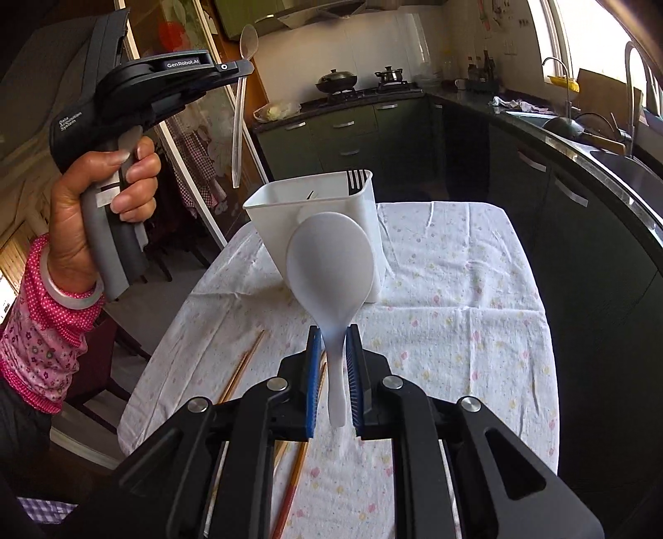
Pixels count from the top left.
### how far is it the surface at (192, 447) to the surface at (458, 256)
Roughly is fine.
38 centimeters

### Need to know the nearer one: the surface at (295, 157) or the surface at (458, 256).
The surface at (458, 256)

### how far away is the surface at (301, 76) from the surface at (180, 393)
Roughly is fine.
236 centimeters

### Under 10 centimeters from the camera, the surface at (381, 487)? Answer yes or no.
No

